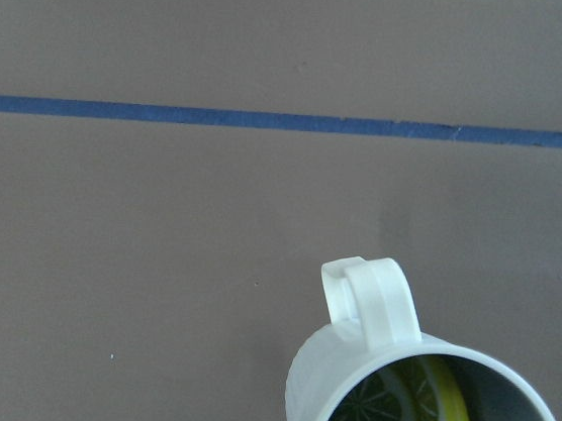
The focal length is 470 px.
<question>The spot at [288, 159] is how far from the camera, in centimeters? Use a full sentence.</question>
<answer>The range from the camera to the spot at [288, 159] is 28.0 cm.</answer>
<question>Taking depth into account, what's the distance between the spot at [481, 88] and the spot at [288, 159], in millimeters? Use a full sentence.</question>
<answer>Measured point to point, the spot at [481, 88] and the spot at [288, 159] are 126 mm apart.</answer>
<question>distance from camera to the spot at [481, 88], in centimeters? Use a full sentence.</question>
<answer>From the viewpoint of this photo, the spot at [481, 88] is 29.1 cm away.</answer>
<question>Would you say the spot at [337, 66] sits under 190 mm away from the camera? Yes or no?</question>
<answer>No.</answer>
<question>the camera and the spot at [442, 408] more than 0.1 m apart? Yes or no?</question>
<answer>Yes.</answer>
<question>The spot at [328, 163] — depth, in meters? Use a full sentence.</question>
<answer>Seen from the camera, the spot at [328, 163] lies at a depth of 0.281 m.</answer>
